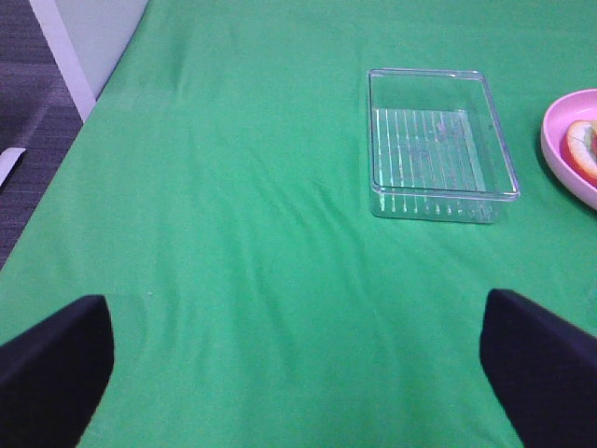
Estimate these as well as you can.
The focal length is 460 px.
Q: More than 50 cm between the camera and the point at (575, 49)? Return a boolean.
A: True
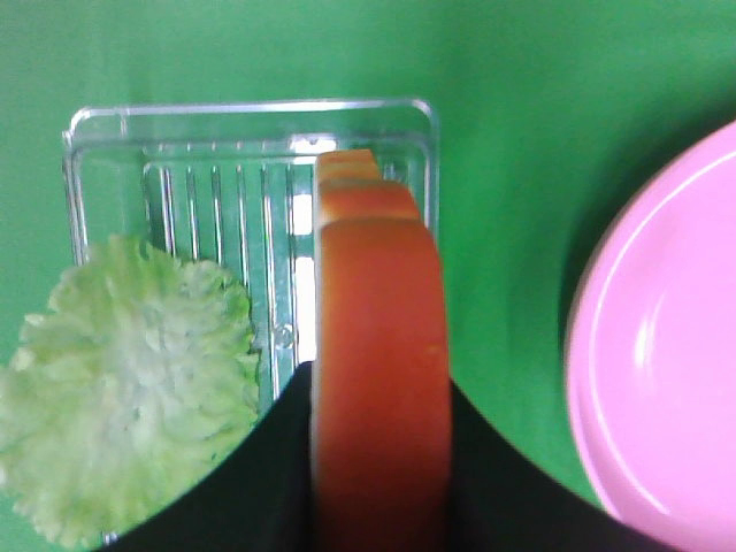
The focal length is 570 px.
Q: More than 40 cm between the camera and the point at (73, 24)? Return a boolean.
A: False
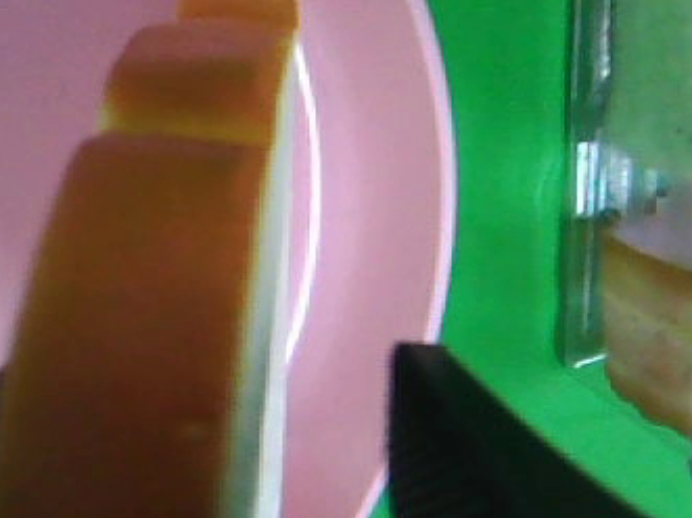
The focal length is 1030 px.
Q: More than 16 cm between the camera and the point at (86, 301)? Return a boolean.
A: False
